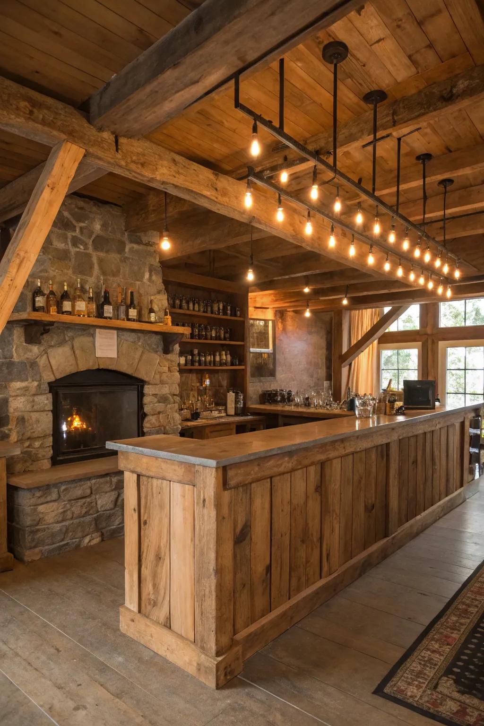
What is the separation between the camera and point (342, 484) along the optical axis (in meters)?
3.12

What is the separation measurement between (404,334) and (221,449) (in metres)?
8.45

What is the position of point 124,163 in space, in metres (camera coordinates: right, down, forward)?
(-0.66, -1.12, 2.71)

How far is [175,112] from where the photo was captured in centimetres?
235

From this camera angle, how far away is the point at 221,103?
108 inches

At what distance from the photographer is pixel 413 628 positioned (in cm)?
258

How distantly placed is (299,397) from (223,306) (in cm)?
214

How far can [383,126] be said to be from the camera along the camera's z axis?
2.83 metres

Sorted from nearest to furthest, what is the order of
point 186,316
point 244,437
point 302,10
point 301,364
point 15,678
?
1. point 302,10
2. point 15,678
3. point 244,437
4. point 186,316
5. point 301,364

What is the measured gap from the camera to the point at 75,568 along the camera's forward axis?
3354 millimetres

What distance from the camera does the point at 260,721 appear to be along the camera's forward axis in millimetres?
1882

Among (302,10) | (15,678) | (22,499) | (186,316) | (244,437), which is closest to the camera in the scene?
(302,10)

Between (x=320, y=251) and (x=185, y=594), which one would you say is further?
(x=320, y=251)

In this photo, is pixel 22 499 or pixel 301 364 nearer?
pixel 22 499

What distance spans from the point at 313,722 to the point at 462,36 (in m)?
3.06

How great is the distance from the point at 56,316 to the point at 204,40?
89.1 inches

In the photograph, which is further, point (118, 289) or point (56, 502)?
point (118, 289)

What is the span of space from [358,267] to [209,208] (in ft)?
7.02

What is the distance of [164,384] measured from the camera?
4.68 metres

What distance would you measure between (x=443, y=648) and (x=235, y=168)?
3246 millimetres

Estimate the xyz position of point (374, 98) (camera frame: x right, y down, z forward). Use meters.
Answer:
(0.74, -1.49, 2.71)

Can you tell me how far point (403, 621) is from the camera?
265 cm

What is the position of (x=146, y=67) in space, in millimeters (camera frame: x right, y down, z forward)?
(-430, -1333, 2172)
